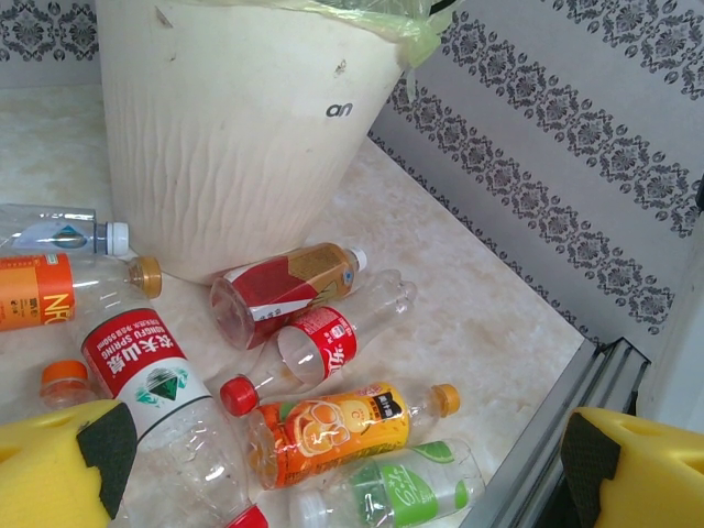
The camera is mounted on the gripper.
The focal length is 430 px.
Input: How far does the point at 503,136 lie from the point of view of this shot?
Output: It's about 0.708 m away.
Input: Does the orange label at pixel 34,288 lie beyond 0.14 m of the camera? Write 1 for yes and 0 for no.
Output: 1
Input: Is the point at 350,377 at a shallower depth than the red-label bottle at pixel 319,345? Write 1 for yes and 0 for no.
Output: 0
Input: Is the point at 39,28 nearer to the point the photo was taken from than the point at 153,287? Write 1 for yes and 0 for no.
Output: 0
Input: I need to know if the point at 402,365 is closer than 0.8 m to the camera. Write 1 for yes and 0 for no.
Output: 1
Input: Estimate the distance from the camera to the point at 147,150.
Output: The camera is 0.335 m from the point at 147,150.
